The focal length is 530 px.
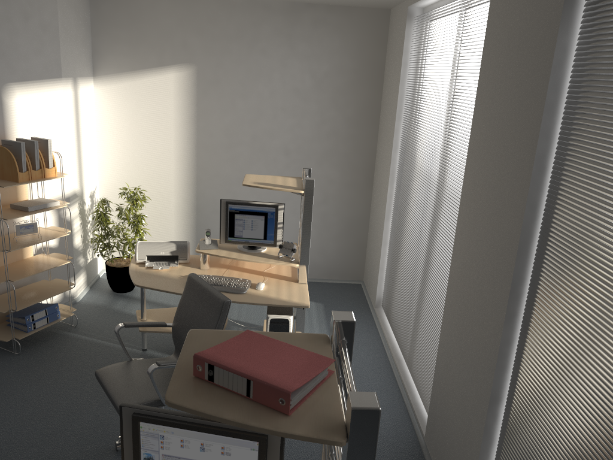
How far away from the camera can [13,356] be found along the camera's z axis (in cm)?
424

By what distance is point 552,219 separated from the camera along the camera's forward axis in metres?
2.17

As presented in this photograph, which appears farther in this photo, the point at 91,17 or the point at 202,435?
the point at 91,17

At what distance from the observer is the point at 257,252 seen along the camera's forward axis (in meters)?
4.33

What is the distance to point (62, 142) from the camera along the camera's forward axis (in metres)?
4.81

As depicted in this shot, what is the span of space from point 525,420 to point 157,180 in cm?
453

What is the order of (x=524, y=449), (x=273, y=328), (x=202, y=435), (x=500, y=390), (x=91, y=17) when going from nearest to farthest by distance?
1. (x=202, y=435)
2. (x=524, y=449)
3. (x=500, y=390)
4. (x=273, y=328)
5. (x=91, y=17)

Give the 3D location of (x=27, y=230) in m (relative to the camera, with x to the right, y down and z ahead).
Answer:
(-2.26, 0.00, 4.31)

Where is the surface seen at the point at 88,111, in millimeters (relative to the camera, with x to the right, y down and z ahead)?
(-2202, -1199, 5356)

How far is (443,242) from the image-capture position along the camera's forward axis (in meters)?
3.53

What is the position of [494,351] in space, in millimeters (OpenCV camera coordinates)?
(888, 572, 2505)

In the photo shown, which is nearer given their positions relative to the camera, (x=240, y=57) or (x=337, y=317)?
(x=337, y=317)

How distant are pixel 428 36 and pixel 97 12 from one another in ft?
10.7

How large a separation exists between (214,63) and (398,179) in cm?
225

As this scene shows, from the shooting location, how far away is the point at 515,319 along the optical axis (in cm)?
242

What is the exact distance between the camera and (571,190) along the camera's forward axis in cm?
204

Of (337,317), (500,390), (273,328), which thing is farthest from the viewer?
(273,328)

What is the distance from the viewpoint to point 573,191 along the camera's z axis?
2.03 metres

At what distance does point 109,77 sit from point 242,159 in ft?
5.19

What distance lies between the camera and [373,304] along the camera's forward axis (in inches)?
217

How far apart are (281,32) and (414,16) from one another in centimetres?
142

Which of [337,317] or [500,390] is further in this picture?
[500,390]

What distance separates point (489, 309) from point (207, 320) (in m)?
1.57
